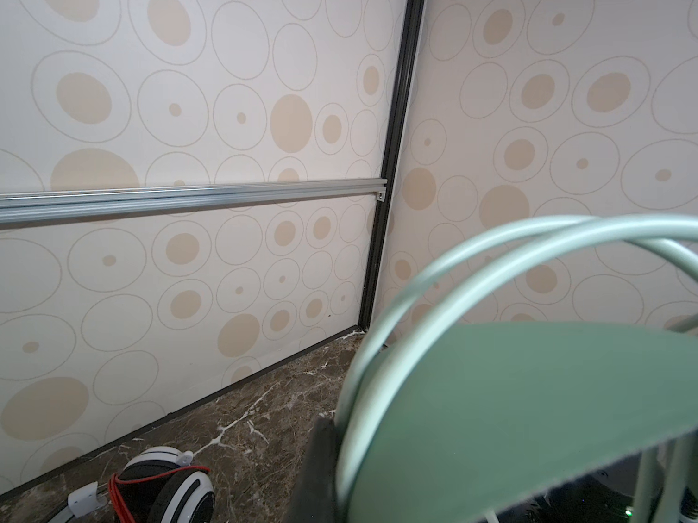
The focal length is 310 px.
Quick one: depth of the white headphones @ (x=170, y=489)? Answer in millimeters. 417 mm
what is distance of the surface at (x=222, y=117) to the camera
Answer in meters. 0.536 m
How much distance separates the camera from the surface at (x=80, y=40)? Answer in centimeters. 38.6 cm
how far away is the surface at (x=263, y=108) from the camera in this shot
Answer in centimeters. 58.2 cm
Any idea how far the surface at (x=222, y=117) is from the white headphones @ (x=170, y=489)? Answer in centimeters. 53.7 cm
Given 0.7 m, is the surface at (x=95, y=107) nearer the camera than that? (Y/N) Y
